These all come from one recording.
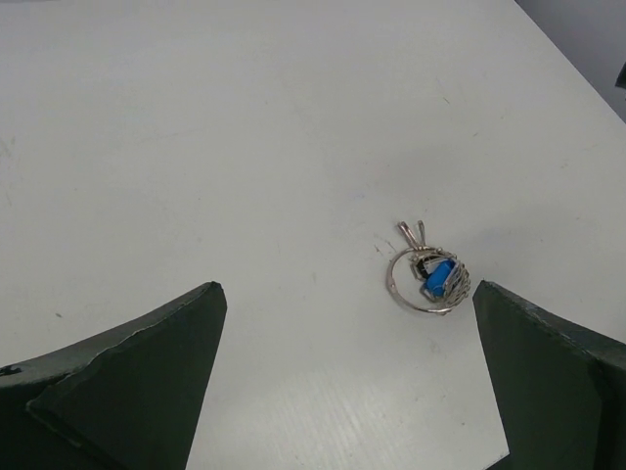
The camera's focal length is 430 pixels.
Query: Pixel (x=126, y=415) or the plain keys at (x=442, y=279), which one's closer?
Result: pixel (x=126, y=415)
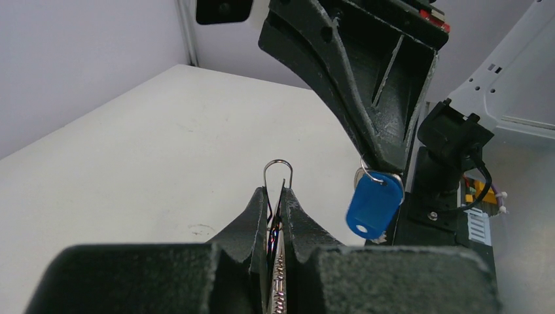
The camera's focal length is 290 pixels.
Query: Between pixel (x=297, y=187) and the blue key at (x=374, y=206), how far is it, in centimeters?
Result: 36.3cm
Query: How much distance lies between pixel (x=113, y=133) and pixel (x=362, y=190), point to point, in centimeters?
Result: 64.2cm
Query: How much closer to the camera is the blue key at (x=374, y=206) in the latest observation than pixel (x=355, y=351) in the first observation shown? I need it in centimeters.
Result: 27.0cm
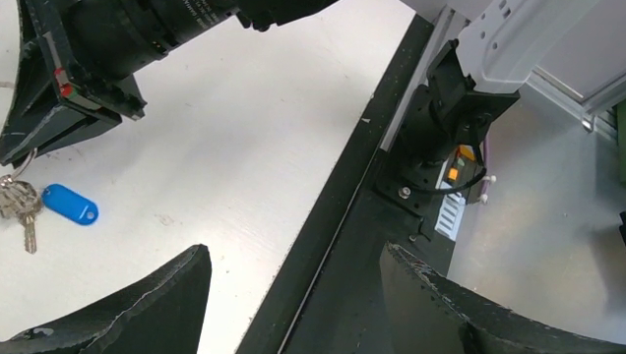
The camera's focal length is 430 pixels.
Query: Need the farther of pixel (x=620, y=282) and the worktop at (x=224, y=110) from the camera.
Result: pixel (x=620, y=282)
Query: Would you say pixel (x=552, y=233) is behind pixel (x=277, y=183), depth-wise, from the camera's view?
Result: yes
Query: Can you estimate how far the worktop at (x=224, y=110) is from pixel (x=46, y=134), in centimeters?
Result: 19.5cm
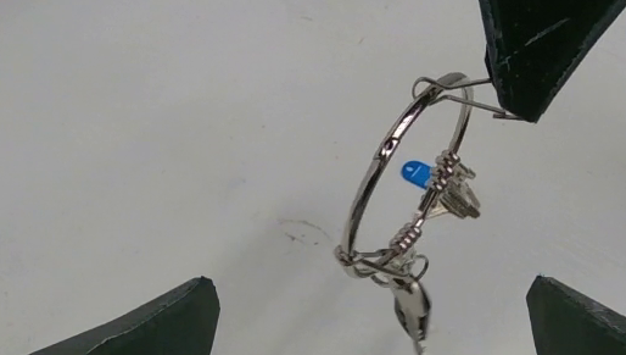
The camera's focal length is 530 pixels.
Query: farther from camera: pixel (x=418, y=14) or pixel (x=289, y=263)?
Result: pixel (x=418, y=14)
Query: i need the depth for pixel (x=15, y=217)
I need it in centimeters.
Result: 41.9cm
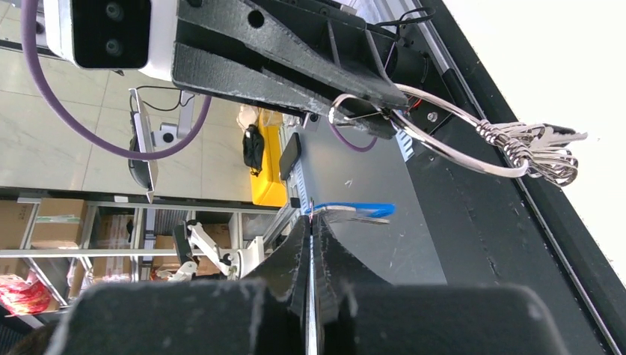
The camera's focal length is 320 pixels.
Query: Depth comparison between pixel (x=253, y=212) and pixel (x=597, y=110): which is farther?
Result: pixel (x=253, y=212)
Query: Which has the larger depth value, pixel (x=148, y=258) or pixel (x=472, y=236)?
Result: pixel (x=148, y=258)
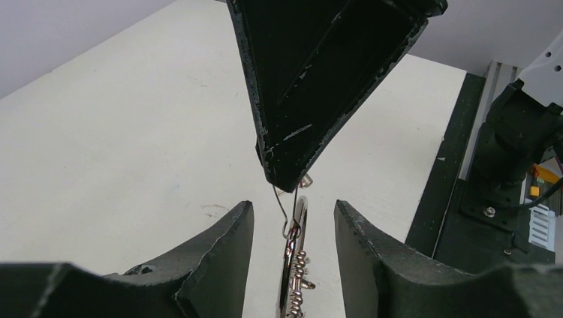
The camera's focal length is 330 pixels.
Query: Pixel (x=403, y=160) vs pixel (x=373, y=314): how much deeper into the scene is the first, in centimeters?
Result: 40.3cm
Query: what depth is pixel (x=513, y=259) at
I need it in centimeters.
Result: 36.6cm
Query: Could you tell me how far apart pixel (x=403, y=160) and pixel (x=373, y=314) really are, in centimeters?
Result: 43.5cm
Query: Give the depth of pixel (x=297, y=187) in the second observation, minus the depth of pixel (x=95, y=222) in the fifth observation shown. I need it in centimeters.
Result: -199.7cm
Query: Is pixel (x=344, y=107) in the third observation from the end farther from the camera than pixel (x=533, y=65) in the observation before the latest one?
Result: yes
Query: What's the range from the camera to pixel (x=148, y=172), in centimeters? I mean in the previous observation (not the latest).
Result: 56.4cm
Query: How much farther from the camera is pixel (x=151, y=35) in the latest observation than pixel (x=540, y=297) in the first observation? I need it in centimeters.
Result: 26.2cm
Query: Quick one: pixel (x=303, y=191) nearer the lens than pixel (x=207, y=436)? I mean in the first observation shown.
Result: no
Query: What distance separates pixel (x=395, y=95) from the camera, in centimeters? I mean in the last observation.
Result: 56.9cm
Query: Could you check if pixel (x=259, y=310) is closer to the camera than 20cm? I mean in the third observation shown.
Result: no
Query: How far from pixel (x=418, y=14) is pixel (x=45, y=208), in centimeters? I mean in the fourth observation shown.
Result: 39.4cm
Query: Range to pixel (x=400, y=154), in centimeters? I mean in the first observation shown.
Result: 53.3cm
